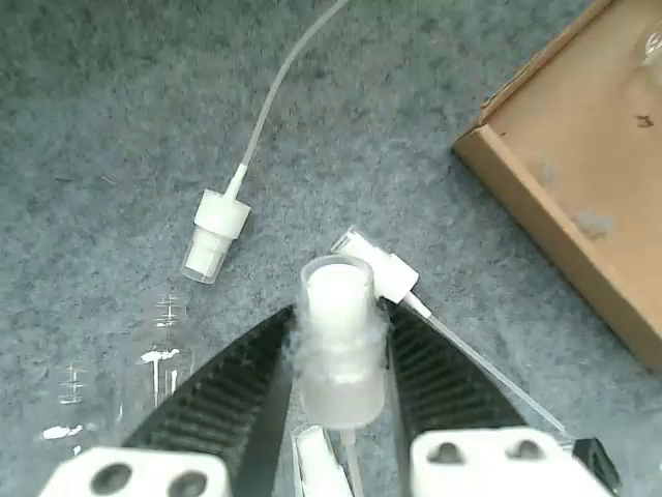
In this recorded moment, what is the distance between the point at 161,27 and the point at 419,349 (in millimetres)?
207

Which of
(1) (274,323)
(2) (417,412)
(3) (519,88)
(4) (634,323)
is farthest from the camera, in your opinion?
(3) (519,88)

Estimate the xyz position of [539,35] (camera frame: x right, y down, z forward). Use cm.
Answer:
(10.5, -10.6, 23.5)

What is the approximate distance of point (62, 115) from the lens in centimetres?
23.2

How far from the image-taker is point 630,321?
21.2 cm

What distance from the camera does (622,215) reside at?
0.238m

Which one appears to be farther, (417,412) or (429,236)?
(429,236)

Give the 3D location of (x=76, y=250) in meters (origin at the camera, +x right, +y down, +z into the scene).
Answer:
(-0.127, 0.001, 0.234)

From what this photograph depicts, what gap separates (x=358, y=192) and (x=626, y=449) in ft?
0.639

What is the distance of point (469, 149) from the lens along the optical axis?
0.216 metres

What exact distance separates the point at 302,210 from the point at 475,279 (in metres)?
0.095

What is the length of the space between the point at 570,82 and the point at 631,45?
3.7 centimetres

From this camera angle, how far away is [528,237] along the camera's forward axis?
0.240 metres

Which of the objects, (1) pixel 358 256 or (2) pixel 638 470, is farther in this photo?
(2) pixel 638 470

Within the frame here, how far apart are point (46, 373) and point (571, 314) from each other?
26.9cm

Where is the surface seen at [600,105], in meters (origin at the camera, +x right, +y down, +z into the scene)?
(0.135, -0.071, 0.235)

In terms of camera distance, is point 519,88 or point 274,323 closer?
point 274,323

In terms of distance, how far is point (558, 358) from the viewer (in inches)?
9.54

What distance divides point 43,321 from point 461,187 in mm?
221

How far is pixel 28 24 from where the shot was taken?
22.9cm

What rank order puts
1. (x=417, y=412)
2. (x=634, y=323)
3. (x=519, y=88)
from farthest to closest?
(x=519, y=88)
(x=634, y=323)
(x=417, y=412)

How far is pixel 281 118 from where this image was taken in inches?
9.21

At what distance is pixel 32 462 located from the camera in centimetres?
23.7
